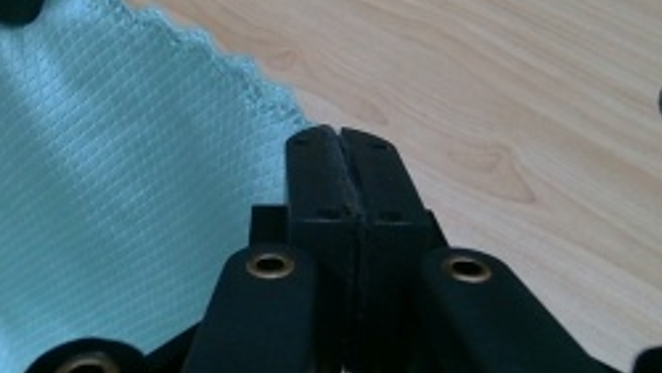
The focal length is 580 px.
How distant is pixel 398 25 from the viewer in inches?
11.11

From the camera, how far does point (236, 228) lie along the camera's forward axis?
4.91 inches

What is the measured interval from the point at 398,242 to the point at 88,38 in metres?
0.09

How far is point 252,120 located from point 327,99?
14.7 cm

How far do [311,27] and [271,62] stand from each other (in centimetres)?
3.0

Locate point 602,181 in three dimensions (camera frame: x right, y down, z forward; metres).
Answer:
(0.108, -0.002, 0.239)

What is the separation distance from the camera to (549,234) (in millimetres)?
226

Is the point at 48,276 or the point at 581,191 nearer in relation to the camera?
the point at 48,276

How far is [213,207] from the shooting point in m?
0.13

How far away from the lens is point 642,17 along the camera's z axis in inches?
11.47

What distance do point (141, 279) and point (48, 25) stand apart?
71mm

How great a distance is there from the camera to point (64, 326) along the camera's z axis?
176mm

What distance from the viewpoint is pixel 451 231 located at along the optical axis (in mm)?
224

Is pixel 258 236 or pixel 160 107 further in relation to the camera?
pixel 160 107

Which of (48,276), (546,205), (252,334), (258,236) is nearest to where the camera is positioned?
(252,334)

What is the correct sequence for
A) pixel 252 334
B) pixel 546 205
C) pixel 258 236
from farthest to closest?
pixel 546 205 > pixel 258 236 > pixel 252 334

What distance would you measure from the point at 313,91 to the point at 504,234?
10.1cm

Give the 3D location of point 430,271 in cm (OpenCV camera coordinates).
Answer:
(1.2, 1.1, 7.4)

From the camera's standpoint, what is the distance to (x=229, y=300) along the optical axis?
0.215 ft

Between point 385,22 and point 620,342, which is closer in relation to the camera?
point 620,342

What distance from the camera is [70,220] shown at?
0.515 feet

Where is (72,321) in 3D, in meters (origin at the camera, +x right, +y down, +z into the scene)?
(-0.080, 0.042, 0.174)
